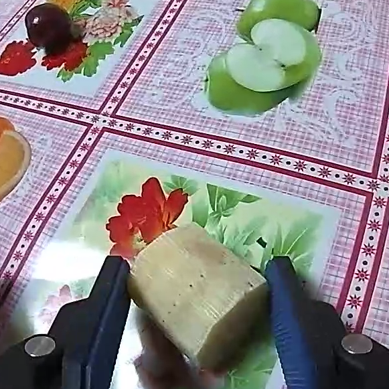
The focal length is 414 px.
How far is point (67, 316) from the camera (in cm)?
9.0
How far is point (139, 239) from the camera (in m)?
0.146
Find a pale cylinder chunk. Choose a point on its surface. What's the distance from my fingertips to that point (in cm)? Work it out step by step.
Where the fingertips would meet: at (198, 275), depth ≈ 12.9 cm
Pale cylinder chunk: at (198, 297), depth ≈ 10.5 cm
Ahead = object depth − fingertip depth = 10.5 − 12.9 = -2.4 cm
Right of the fingertips ≈ 0.0 cm
Down from the fingertips ≈ -0.1 cm
Straight-line distance = √(ahead² + right² + down²) = √((-2.4)² + 0.0² + (-0.1)²) = 2.4 cm
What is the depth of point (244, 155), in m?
0.157
